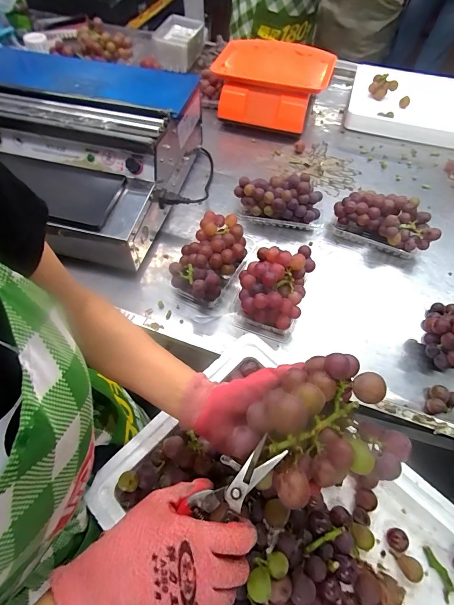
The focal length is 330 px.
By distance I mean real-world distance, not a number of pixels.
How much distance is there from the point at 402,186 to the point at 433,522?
0.718m

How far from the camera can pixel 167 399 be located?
1.131 ft

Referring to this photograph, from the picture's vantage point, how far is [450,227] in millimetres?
744

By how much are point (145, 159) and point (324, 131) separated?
2.003ft

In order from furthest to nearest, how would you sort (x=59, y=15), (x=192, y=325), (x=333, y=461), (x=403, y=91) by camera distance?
(x=59, y=15), (x=403, y=91), (x=192, y=325), (x=333, y=461)

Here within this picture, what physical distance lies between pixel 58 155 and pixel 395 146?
851 mm

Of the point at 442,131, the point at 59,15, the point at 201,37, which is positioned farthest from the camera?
the point at 59,15

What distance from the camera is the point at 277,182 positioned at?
0.702 m

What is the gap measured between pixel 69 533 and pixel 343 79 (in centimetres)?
139.5

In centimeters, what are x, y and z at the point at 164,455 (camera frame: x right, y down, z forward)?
(-7.8, 19.2, 41.7)

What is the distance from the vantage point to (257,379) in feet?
1.123

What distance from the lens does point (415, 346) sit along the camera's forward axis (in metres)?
0.579

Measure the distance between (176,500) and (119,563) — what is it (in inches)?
2.31

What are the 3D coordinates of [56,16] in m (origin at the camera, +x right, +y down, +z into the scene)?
(-0.707, -1.187, 1.384)

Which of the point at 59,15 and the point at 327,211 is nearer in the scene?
the point at 327,211

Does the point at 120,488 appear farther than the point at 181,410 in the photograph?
Yes

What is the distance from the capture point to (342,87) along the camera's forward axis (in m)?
1.141

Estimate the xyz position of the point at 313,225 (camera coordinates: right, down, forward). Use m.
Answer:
(0.189, -0.169, 0.728)

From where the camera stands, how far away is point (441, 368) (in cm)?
53.0

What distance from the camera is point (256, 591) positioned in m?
0.323

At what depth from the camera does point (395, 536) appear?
0.385 metres

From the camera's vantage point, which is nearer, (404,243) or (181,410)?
(181,410)

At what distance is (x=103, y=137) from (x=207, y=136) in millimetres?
393
